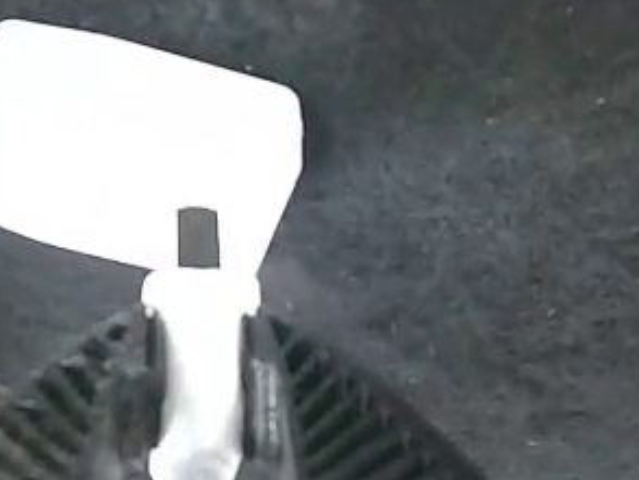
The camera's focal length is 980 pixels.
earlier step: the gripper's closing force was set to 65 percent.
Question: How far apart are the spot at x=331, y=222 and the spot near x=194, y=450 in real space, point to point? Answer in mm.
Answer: Approximately 63 millimetres.

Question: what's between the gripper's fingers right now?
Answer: part of a white object

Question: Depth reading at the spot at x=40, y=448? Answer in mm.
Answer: 100 millimetres or so.

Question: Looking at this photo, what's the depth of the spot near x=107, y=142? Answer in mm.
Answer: Close to 139 millimetres.

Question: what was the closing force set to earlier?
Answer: 65 percent

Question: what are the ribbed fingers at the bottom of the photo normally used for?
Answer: they're used for gripping and holding things.

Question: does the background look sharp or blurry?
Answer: blurry

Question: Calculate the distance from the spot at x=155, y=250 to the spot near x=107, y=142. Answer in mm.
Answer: About 19 millimetres apart.

